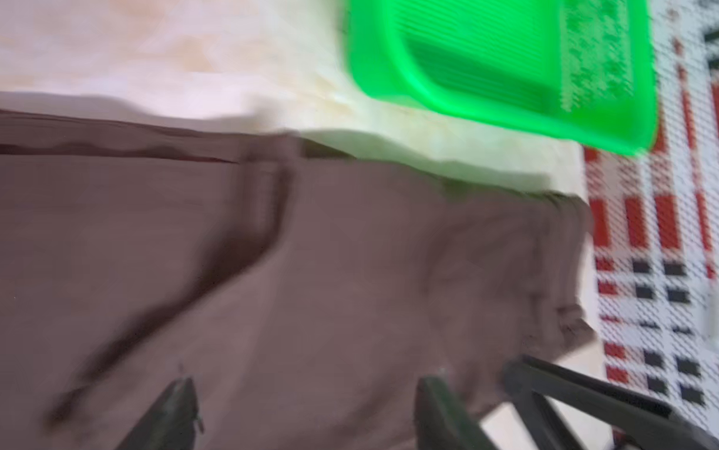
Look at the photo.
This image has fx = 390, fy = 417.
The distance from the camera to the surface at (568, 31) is 20.5 in.
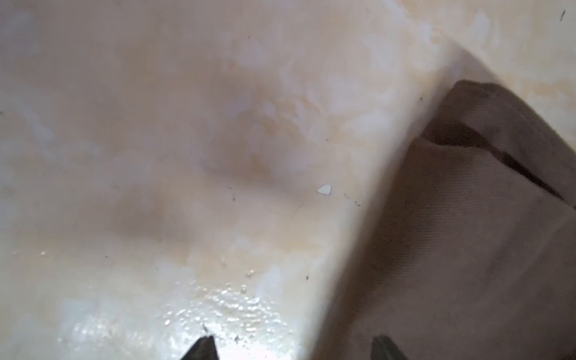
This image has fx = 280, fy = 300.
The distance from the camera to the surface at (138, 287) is 4.8 in.
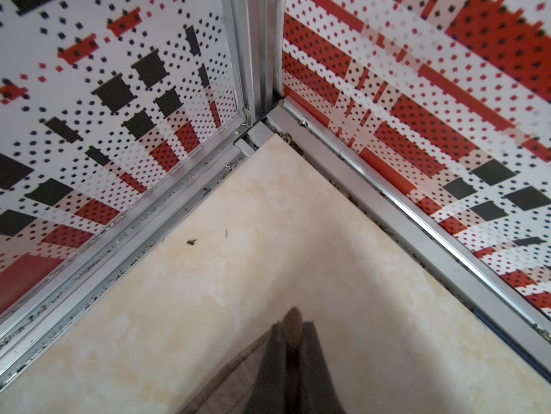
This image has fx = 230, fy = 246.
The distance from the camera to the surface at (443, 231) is 9.5 in.
